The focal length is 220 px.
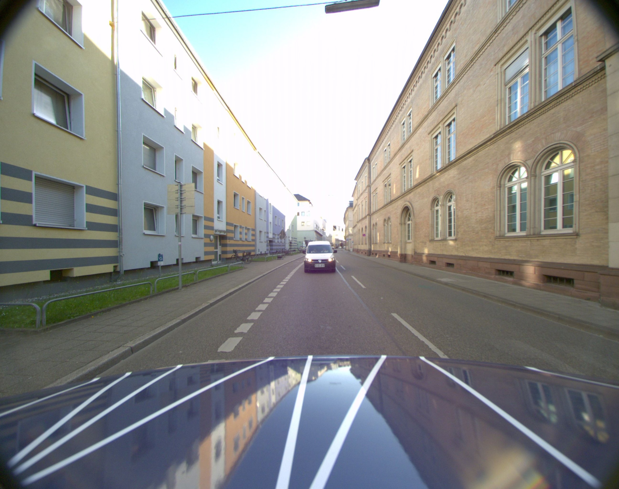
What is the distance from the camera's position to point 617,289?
483cm

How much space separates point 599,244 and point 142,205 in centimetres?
1476

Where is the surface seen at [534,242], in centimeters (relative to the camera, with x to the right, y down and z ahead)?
(737, -13, 716)

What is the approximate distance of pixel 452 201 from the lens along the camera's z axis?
39.5 ft

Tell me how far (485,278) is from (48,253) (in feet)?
48.6

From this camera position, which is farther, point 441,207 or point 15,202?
point 441,207

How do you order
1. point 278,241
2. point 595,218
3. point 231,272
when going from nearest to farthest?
point 595,218 < point 231,272 < point 278,241

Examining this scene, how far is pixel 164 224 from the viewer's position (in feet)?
33.4

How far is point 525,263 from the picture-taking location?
7.52 metres

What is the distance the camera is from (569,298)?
19.9 feet

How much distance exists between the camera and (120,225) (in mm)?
7851

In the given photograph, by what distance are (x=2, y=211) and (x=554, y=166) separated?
14.8m

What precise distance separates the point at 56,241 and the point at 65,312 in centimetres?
272

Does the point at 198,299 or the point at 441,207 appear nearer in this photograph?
the point at 198,299

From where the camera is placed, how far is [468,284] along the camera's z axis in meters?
9.02

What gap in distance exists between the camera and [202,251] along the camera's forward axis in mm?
13353

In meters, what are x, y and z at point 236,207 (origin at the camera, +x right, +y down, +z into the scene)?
(-6.64, -3.55, 19.39)

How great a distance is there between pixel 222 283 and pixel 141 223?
13.3ft

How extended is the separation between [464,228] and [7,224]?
1566 centimetres

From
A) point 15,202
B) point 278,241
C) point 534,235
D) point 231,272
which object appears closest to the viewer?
point 15,202

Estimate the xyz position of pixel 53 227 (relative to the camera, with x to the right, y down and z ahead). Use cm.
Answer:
(-725, -54, 614)

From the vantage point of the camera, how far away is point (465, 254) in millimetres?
10713

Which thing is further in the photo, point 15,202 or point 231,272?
point 231,272
